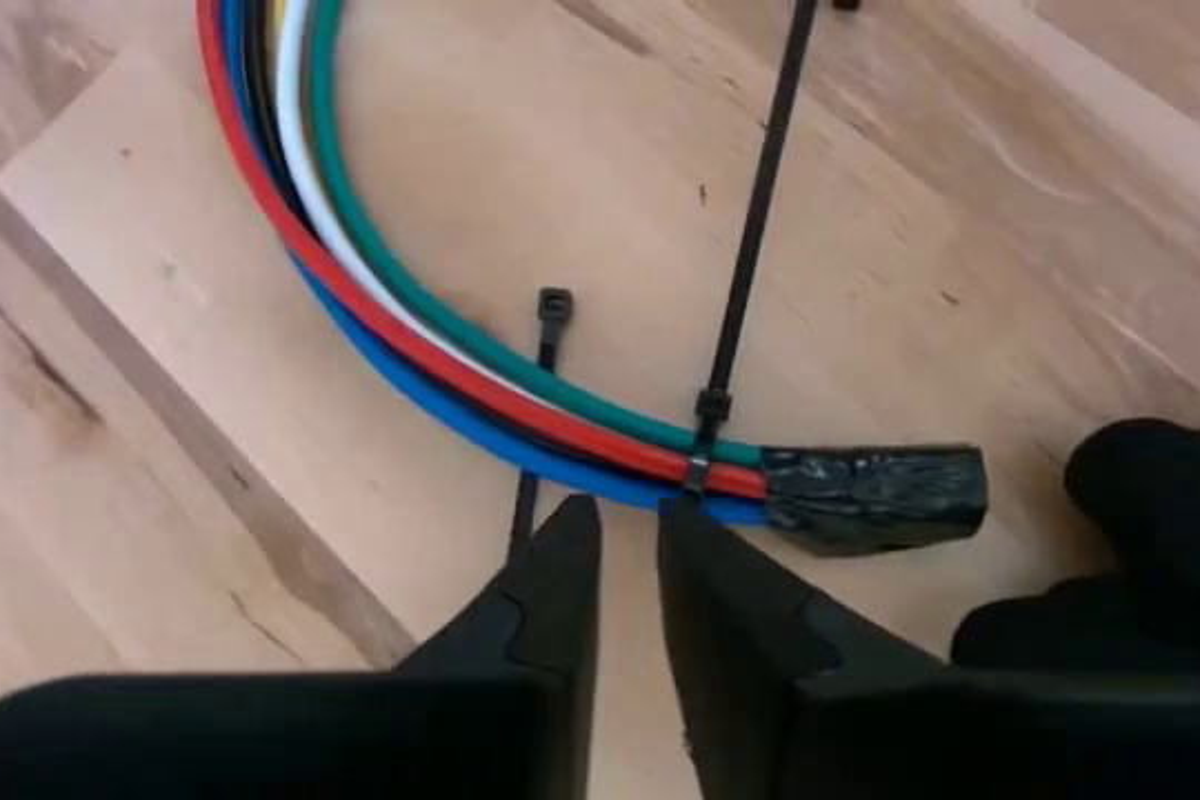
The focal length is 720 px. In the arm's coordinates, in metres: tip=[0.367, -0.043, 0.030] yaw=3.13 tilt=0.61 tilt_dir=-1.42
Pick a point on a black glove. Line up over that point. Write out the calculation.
Black glove: at (1174, 487)
Going straight down, the gripper lands at: (646, 544)
Error right in the picture ≈ 0.083 m
Error up in the picture ≈ 0.006 m
Picture right, in the arm's axes = (cos(yaw), sin(yaw)) = (cos(3.13), sin(3.13)) = (-1.000, 0.012)
Picture up, in the arm's axes = (-sin(yaw), cos(yaw)) = (-0.012, -1.000)
Move = error right · picture right + error up · picture up = 0.083 · (-1.000, 0.012) + 0.006 · (-0.012, -1.000) = (-0.083, -0.005) m
Goal = tip + move = (0.367, -0.043) + (-0.083, -0.005) = (0.284, -0.048) m
Distance to move = √((-0.083)² + (-0.005)²) = 0.083 m
Already lined up (within 0.02 m)? 0.083 ≥ 0.02, so no
